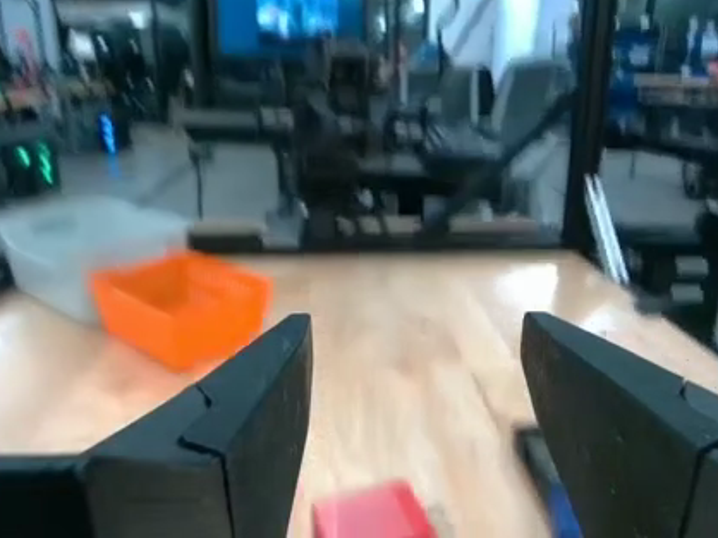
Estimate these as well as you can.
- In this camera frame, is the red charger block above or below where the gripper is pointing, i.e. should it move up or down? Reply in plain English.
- It's down.
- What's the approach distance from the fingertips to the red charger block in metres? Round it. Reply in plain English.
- It's 0.12 m.
